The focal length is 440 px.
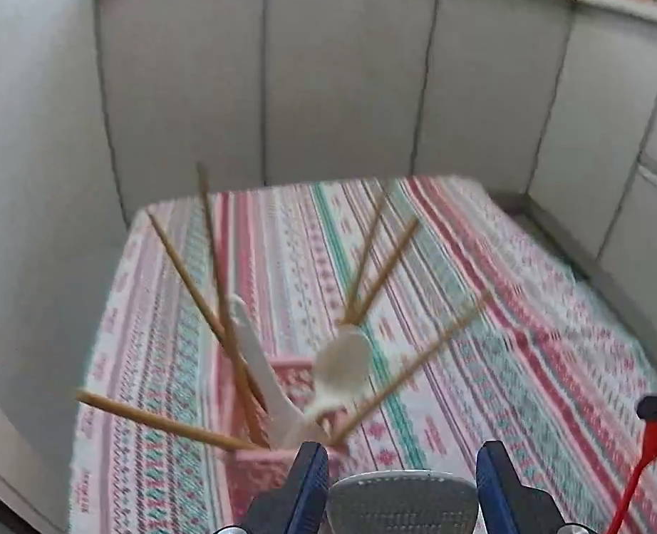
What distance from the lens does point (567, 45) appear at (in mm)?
1011

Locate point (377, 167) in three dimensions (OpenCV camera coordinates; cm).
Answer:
(12.8, -27.9, 119.4)

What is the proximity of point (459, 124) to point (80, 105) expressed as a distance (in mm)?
966

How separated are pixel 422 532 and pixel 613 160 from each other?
1106 millimetres

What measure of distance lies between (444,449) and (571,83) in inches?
44.51

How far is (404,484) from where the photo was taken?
0.111 metres

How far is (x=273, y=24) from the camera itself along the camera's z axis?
922 mm

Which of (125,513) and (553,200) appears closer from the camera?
(125,513)

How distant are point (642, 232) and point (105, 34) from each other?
4.433 ft

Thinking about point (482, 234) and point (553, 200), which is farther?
point (553, 200)

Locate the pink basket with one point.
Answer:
(276, 425)

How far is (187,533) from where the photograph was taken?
0.909 ft

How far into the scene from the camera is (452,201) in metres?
0.708

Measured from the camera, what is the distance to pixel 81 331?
785mm

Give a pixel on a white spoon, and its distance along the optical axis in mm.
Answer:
[340,361], 255 mm

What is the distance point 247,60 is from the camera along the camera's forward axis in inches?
37.99

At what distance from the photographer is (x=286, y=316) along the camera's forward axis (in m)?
0.483

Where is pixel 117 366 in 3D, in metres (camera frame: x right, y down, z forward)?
(-0.226, 0.094, 0.415)

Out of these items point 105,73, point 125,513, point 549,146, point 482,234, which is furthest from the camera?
point 549,146
